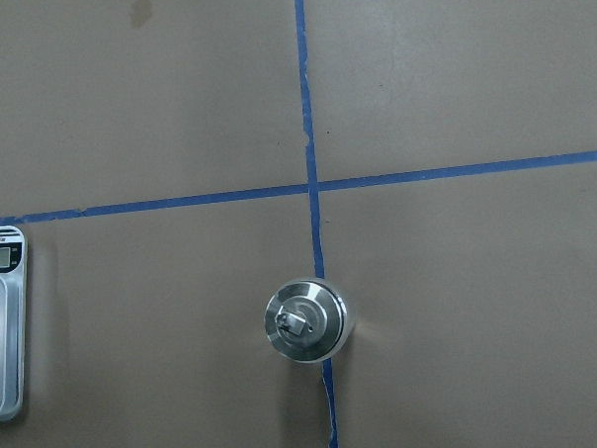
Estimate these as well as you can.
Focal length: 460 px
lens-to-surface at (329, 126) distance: 19.2 inches
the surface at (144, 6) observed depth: 21.2 inches
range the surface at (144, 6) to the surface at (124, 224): 10.2 inches
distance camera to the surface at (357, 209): 18.5 inches
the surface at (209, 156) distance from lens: 19.8 inches
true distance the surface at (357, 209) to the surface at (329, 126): 3.7 inches
